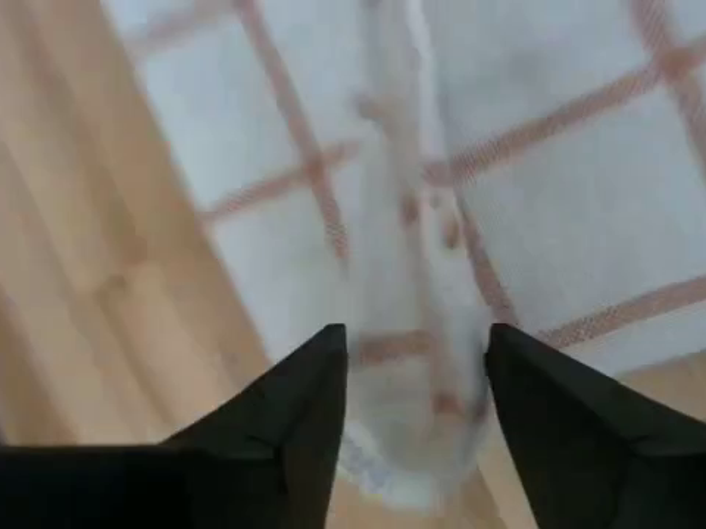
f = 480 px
[request] Point column 693, row 218 and point column 606, row 379: which is further from the camera?
[reply] Point column 693, row 218.
[request] I need the depth offset of point column 138, row 219 relative to point column 508, row 404, please. Report lengths in metres.
[reply] About 0.10 meters.
[request] farther from camera: point column 537, row 121 or point column 255, row 290?
[reply] Point column 255, row 290.
[request] Tell me how far into the scene point column 481, row 30 sits, measured from the camera. Report lengths in metres.
[reply] About 0.13 meters.
[request] what is distance between point column 508, row 404 and point column 606, row 379
Report lengths in metres.
[reply] About 0.02 meters.
[request] Based on this photo, what's the distance between point column 255, row 290 and point column 693, row 218? Report lengths in metres.
[reply] About 0.14 meters.
